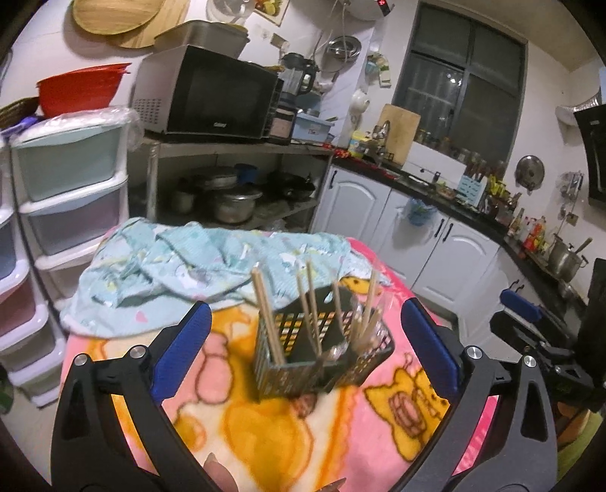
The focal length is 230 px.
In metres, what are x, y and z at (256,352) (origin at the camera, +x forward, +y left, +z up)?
(0.287, 0.062, -0.150)

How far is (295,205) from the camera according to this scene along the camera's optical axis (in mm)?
1376

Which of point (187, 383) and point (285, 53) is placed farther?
point (285, 53)

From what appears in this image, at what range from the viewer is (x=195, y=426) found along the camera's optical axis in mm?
202

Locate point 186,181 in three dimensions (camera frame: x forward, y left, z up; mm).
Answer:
(892, 498, 253)

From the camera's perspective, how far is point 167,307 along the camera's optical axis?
0.347 metres

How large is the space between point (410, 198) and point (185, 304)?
4.330 ft

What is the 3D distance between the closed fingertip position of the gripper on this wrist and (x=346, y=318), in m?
0.219

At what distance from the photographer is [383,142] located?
1.616m

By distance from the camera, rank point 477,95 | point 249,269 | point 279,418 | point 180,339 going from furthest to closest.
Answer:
1. point 477,95
2. point 249,269
3. point 279,418
4. point 180,339

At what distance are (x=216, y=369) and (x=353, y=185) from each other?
1363 millimetres

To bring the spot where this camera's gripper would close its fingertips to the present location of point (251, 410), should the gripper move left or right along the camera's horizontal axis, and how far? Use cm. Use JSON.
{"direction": "left", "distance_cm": 7.0}

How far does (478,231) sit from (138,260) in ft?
5.222

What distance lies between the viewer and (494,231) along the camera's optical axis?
1108mm

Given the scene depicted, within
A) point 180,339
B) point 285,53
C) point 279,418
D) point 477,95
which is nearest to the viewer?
point 180,339

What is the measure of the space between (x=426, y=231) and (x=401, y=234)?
0.167 metres

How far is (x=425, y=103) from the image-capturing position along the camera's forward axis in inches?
63.98

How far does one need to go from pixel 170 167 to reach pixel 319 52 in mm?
1345

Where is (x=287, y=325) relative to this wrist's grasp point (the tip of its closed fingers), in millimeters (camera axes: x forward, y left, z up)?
(166, 20, -78)

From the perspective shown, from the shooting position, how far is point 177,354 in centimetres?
7.3

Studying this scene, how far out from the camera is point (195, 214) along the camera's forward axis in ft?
3.021

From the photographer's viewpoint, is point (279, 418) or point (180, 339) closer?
point (180, 339)

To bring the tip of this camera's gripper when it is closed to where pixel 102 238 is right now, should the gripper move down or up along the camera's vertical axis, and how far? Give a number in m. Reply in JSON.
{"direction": "up", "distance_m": 0.042}

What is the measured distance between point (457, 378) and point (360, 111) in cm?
194.4

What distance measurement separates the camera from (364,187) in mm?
1425

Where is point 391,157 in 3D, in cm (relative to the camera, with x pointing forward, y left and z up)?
(174.1, -72.7, 68.5)
